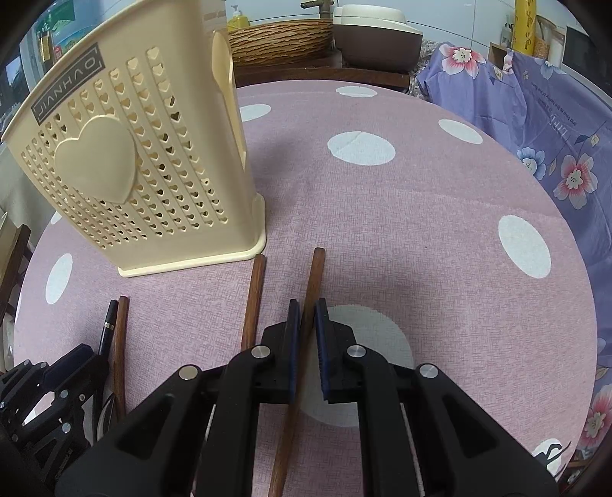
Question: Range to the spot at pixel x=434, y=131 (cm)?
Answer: 25.1

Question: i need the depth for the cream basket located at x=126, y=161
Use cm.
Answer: 7.8

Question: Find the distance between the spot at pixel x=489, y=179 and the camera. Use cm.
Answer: 19.3

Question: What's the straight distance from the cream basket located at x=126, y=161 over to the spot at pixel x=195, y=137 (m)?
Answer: 0.037

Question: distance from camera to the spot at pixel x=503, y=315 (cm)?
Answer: 11.4

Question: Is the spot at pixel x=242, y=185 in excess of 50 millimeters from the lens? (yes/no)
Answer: yes

